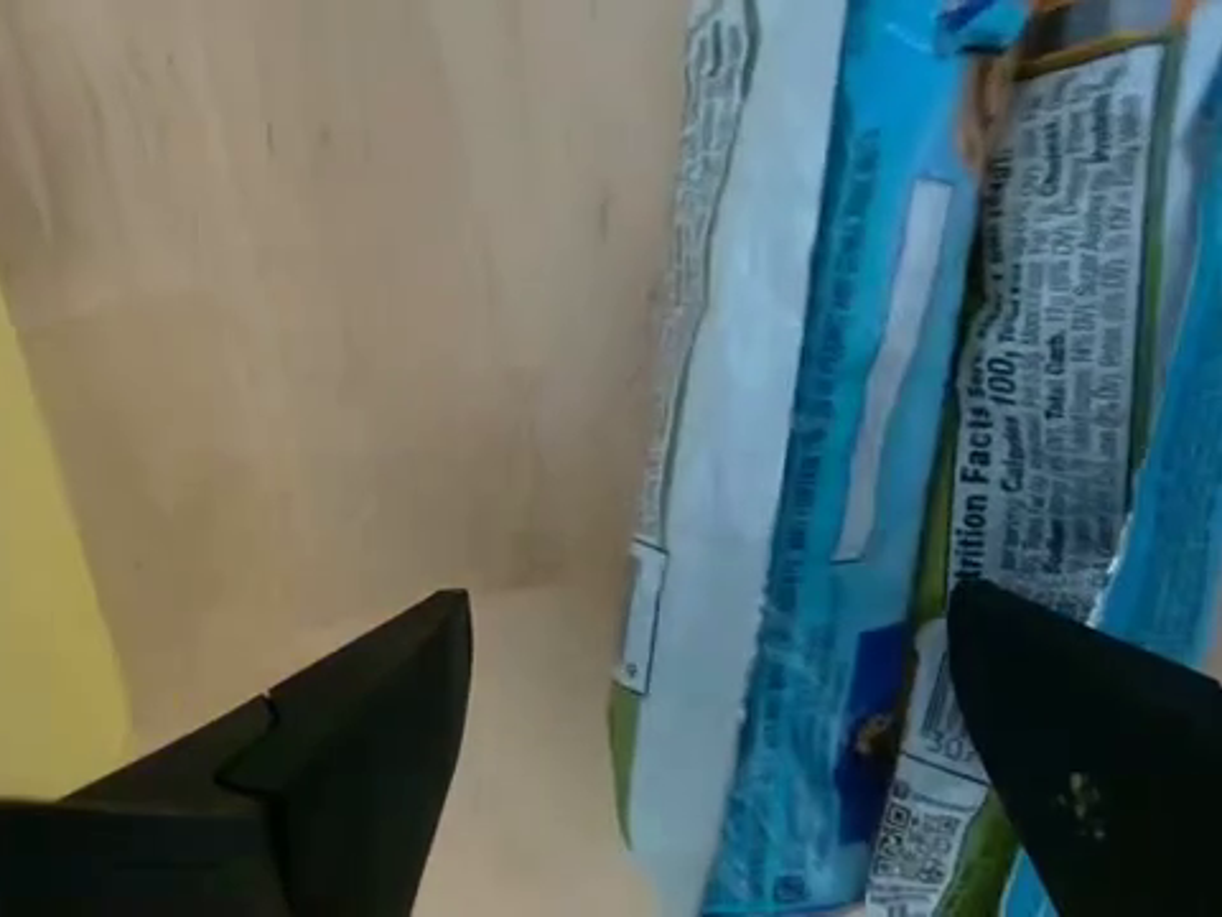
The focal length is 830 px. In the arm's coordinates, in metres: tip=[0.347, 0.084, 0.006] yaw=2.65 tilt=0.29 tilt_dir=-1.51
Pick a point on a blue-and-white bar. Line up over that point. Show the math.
Blue-and-white bar: pixel (810, 485)
Spot straight below the gripper: (703, 610)
Offset right in the picture ≈ 0.013 m
Offset up in the picture ≈ 0.018 m
Picture right, in the arm's axes = (cos(yaw), sin(yaw)) = (cos(2.65), sin(2.65)) = (-0.882, 0.472)
Picture up, in the arm's axes = (-sin(yaw), cos(yaw)) = (-0.472, -0.882)
Move = offset right · picture right + offset up · picture up = 0.013 · (-0.882, 0.472) + 0.018 · (-0.472, -0.882) = (-0.020, -0.010) m
Goal = tip + move = (0.347, 0.084) + (-0.020, -0.010) = (0.327, 0.074) m
Distance to move = √((-0.020)² + (-0.010)²) = 0.022 m
Already lined up (within 0.02 m)? 0.022 ≥ 0.02, so no
